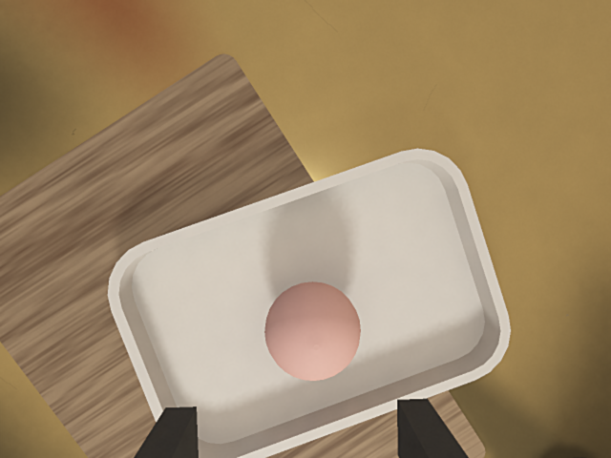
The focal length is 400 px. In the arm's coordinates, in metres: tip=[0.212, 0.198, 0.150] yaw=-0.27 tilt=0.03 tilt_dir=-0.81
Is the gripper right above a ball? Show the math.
Ball: at (312, 331)
Going straight down, the gripper lands at: (292, 330)
Offset right in the image: about 0.012 m
Offset up in the image: about 0.000 m
Image right, in the arm's axes = (cos(yaw), sin(yaw)) = (cos(-0.27), sin(-0.27)) = (0.964, -0.267)
Image up, in the arm's axes = (-sin(yaw), cos(yaw)) = (0.267, 0.964)
Move = offset right * image right + offset up * image up = 0.012 * (0.964, -0.267) + 0.000 * (0.267, 0.964) = (0.012, -0.003) m
Target = tip + move = (0.212, 0.198) + (0.012, -0.003) = (0.224, 0.195) m
Distance to move = sqrt(0.012^2 + (-0.003)^2) = 0.012 m
Lined up (within 0.02 m)? 0.012 < 0.02, so yes
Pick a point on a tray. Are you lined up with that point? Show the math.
Tray: at (343, 241)
Going straight down, the gripper lands at: (292, 330)
Offset right in the image: about 0.041 m
Offset up in the image: about 0.049 m
Image right, in the arm's axes = (cos(yaw), sin(yaw)) = (cos(-0.27), sin(-0.27)) = (0.964, -0.267)
Image up, in the arm's axes = (-sin(yaw), cos(yaw)) = (0.267, 0.964)
Move = offset right * image right + offset up * image up = 0.041 * (0.964, -0.267) + 0.049 * (0.267, 0.964) = (0.053, 0.036) m
Target = tip + move = (0.212, 0.198) + (0.053, 0.036) = (0.265, 0.234) m
Distance to move = sqrt(0.053^2 + 0.036^2) = 0.064 m
Lined up (within 0.02 m)? 0.064 >= 0.02, so no
